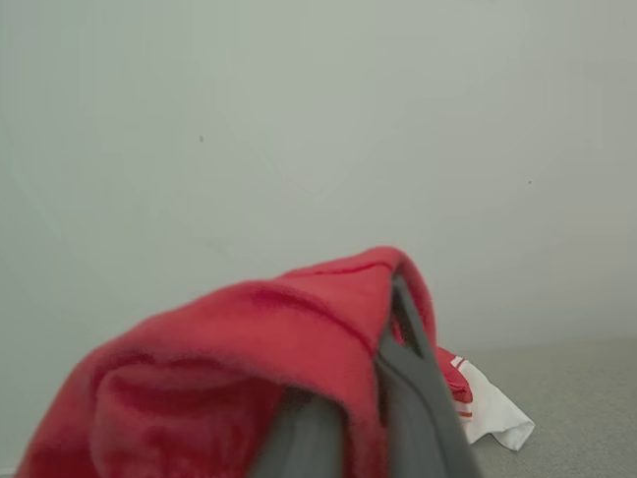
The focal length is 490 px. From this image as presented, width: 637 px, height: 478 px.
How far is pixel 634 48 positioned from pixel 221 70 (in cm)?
68.7

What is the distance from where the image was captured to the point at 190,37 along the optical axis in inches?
26.83

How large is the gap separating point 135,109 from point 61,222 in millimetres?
190

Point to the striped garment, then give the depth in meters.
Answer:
(493,414), 0.382 meters

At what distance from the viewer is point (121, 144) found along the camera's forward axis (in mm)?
701

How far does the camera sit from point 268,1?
68.3cm

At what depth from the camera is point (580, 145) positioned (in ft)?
2.614

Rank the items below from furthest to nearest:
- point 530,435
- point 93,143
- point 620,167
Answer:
point 620,167, point 93,143, point 530,435

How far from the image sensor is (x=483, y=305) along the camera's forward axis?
33.25 inches

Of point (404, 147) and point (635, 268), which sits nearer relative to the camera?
point (404, 147)

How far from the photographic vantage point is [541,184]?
804mm

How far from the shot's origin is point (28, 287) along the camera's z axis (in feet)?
2.380

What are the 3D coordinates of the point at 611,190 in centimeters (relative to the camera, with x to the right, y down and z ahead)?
(53.8, -9.1, 82.5)

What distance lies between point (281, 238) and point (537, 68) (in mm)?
501

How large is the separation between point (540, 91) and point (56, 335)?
33.44 inches

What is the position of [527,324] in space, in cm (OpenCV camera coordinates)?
(39.4, 16.2, 86.7)

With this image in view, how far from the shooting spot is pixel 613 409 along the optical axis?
0.425 m

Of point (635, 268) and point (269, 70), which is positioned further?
point (635, 268)
